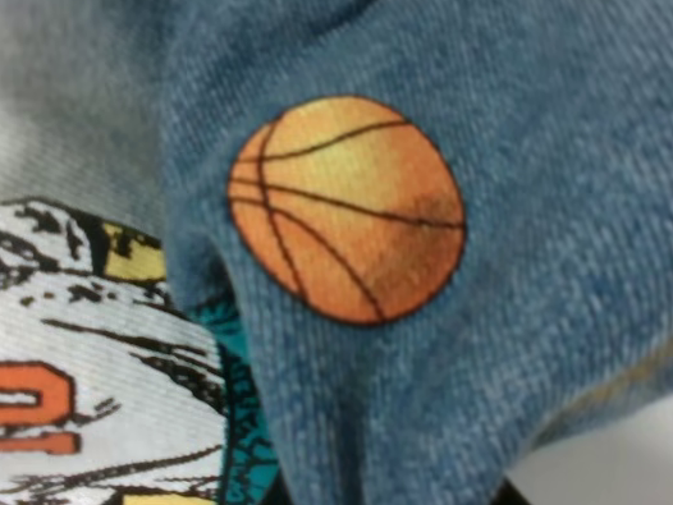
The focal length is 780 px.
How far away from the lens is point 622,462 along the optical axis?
151 mm

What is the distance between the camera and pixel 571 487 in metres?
0.15

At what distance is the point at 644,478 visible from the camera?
0.498 ft

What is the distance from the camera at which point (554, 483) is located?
15.3 cm

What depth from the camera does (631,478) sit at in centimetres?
15.2
